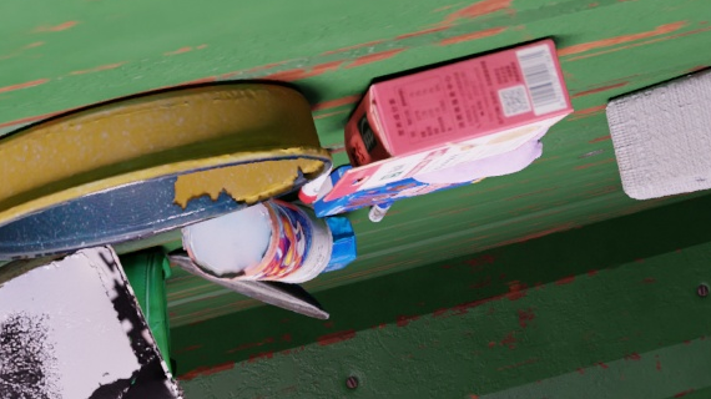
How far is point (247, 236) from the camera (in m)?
0.88
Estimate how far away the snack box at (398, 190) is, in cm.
93.2
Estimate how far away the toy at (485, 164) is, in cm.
83.2
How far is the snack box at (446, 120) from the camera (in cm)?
65.0
